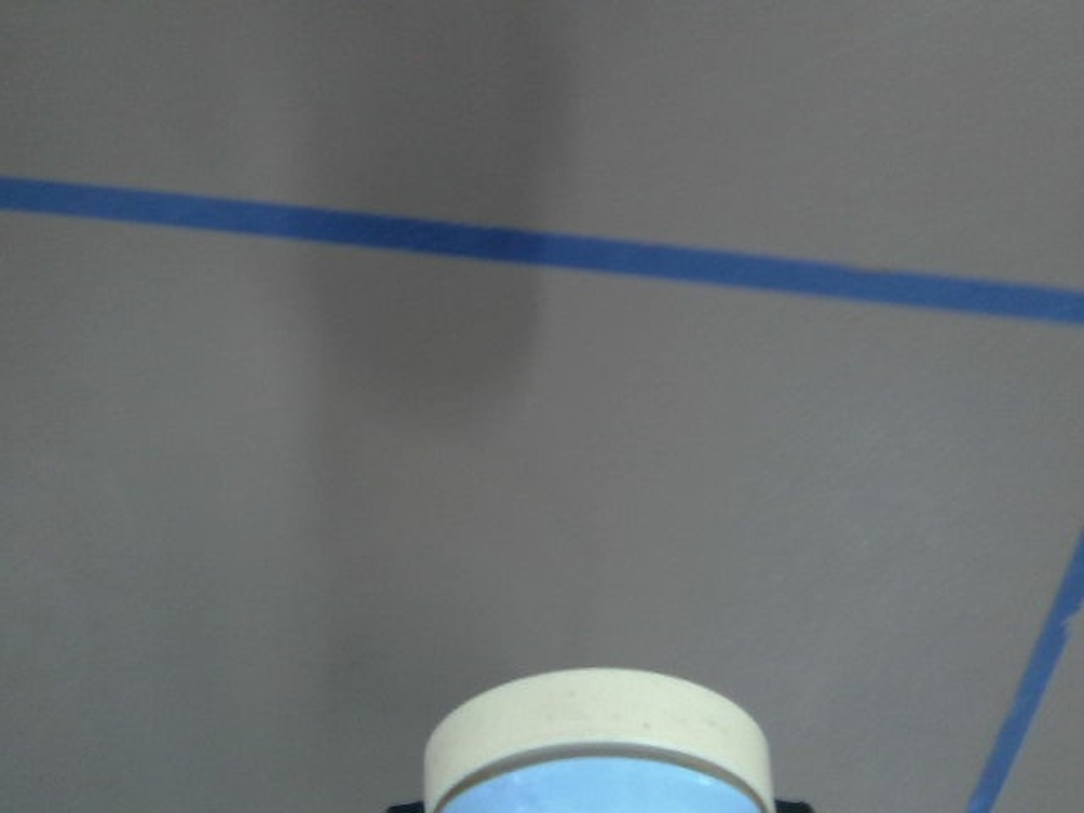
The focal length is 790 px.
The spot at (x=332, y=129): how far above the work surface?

roughly 0.0 cm

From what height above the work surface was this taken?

roughly 24.3 cm

